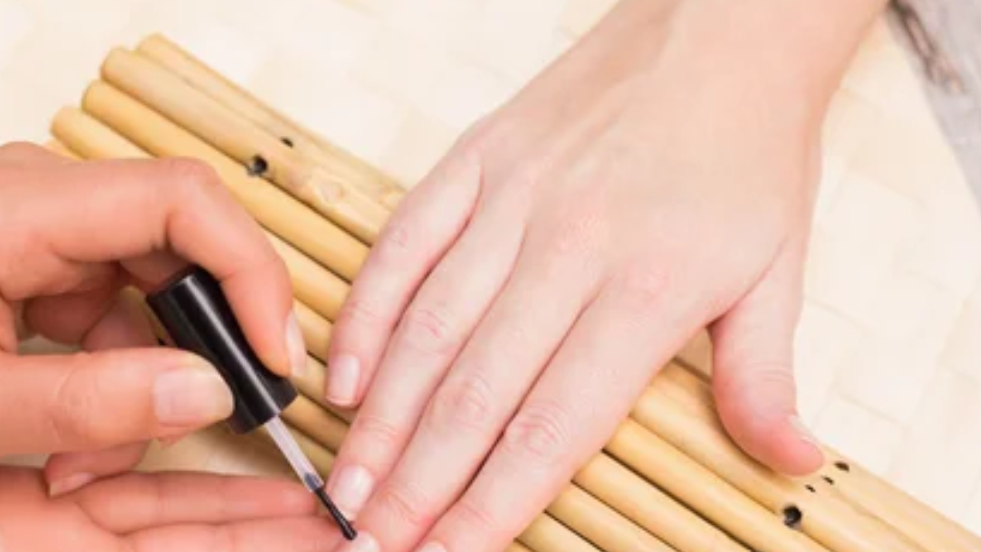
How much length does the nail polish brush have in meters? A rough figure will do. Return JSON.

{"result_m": 0.08}

